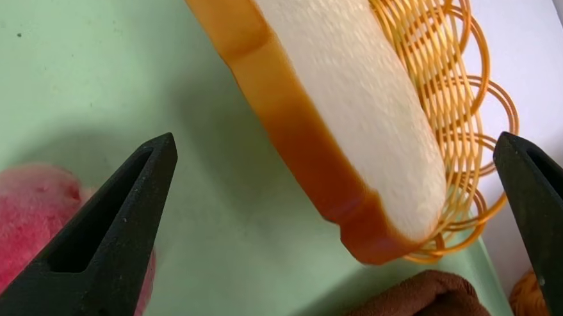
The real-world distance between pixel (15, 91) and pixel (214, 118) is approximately 9 centimeters.
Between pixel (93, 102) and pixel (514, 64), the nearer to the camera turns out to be pixel (93, 102).
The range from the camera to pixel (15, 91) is 18 centimeters.
